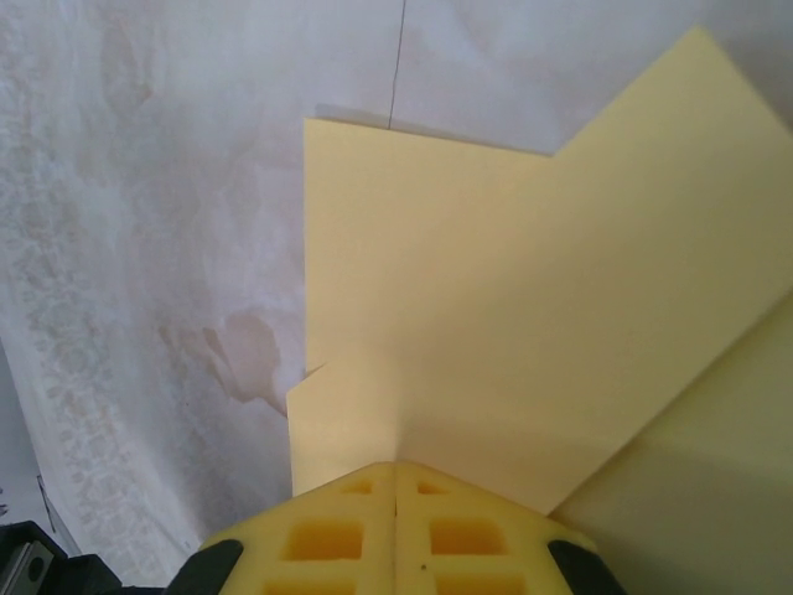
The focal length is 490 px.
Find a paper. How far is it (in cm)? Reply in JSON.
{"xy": [558, 321], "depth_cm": 6.4}
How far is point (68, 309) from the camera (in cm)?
24.8
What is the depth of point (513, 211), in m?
0.06
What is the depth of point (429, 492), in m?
0.08
